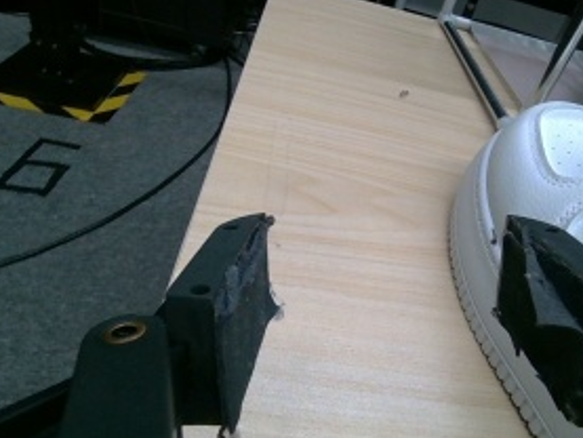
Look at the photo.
Query: Which one is less deep in the scene, the bench at (344,186) or pixel (373,352)?
Result: Pixel (373,352).
Query: How far back from the lens is pixel (205,7)?
Result: About 1548 mm.
Query: i need the depth for pixel (179,262)
Result: About 177 mm.
Query: What's the range from the camera to pixel (535,230)?
Result: About 88 mm.
